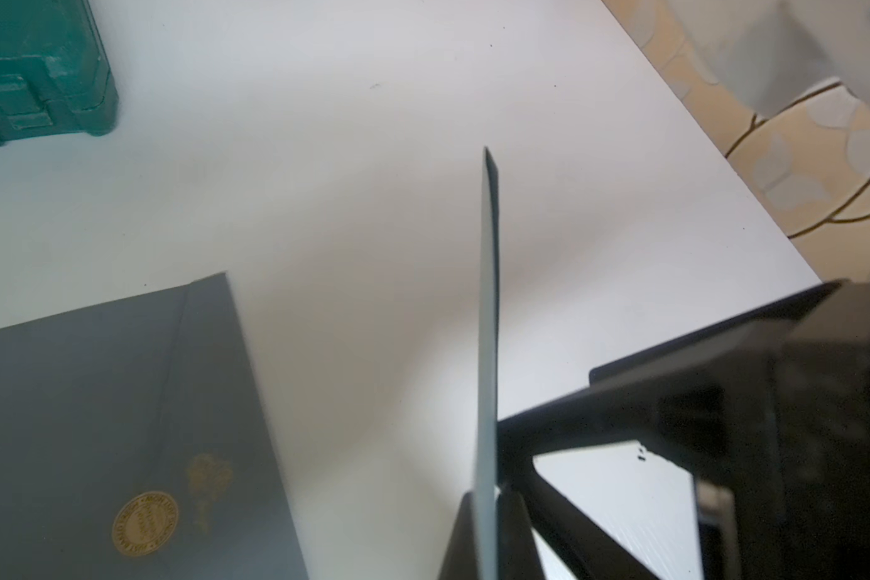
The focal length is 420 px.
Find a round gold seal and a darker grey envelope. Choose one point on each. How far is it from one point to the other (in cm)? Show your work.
Round gold seal: at (144, 524), depth ≈ 19.7 cm
Darker grey envelope: at (115, 391), depth ≈ 21.4 cm
Offset in the image plane ≈ 6.1 cm
Depth offset = 21.4 - 19.7 = 1.7 cm
Straight-line distance = sqrt(offset in the image plane^2 + depth offset^2) = sqrt(6.1^2 + 1.7^2) = 6.3 cm
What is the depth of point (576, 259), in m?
0.357
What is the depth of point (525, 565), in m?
0.071
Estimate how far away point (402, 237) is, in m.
0.307
